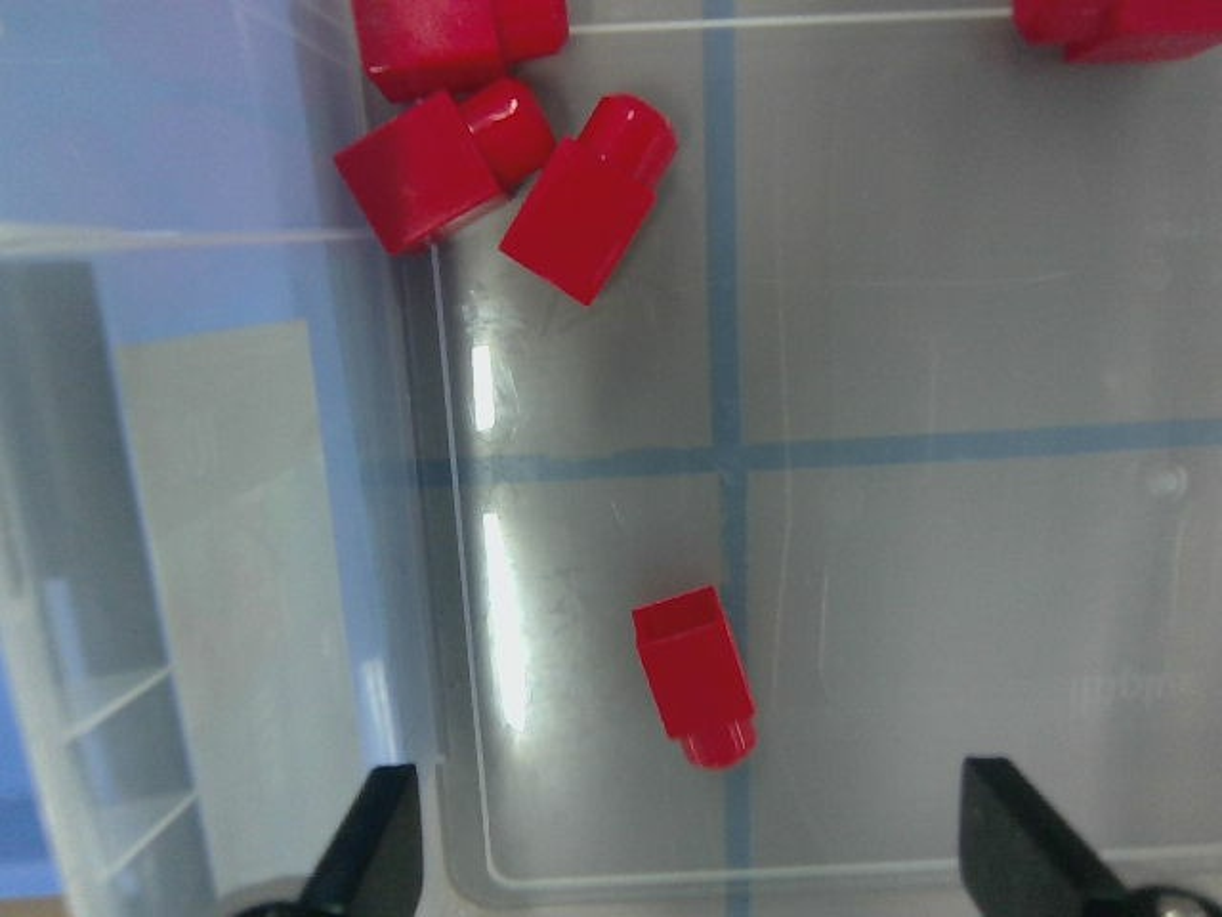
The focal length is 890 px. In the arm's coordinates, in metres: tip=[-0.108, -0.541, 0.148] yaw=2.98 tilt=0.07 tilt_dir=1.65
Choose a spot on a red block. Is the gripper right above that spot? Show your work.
Red block: at (684, 640)
Where the gripper would land: (646, 545)
Offset right in the image ≈ 0.010 m
Offset up in the image ≈ -0.023 m
Image right, in the arm's axes = (cos(yaw), sin(yaw)) = (cos(2.98), sin(2.98)) = (-0.987, 0.161)
Image up, in the arm's axes = (-sin(yaw), cos(yaw)) = (-0.161, -0.987)
Move = offset right · image right + offset up · image up = 0.010 · (-0.987, 0.161) + (-0.023) · (-0.161, -0.987) = (-0.006, 0.024) m
New position = tip + move = (-0.108, -0.541) + (-0.006, 0.024) = (-0.114, -0.517) m
Length of the move = √((-0.006)² + 0.024²) = 0.025 m
Lined up (within 0.02 m)? 0.025 ≥ 0.02, so no
